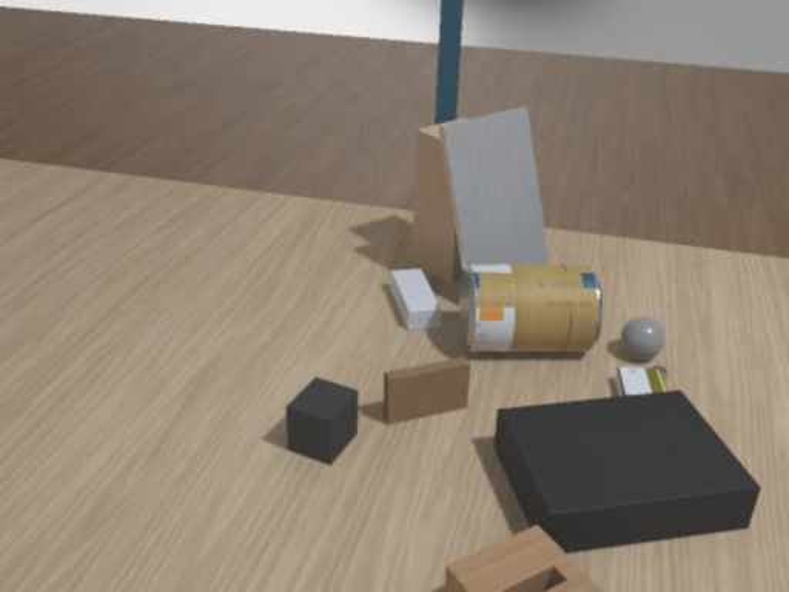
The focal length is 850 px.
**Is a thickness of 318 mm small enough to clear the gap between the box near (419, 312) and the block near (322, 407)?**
Nope

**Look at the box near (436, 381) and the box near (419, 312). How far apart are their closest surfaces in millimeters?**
109

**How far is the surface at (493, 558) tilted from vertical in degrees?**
90

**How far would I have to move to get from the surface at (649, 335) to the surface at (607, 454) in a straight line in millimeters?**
175

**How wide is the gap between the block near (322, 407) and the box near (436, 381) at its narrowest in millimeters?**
24

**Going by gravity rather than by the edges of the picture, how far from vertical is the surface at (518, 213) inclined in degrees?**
19

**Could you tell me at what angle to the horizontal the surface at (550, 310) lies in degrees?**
63

